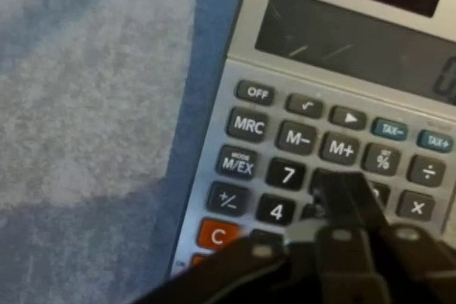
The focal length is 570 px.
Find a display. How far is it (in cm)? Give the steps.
Pixel: (315, 33)
Edges: (358, 78), (376, 18)
Size in pixels = √((376 - 358)² + (78 - 18)²) = 63 px
Actual size ≈ 2.2 cm
Distance = focal length × actual size / size in pixels = 570 × 2.2 / 63 = 19.9 cm
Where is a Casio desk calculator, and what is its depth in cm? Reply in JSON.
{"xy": [374, 33], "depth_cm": 20.7}
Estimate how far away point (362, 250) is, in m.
0.121
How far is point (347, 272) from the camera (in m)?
0.106
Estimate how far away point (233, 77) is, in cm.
20.4
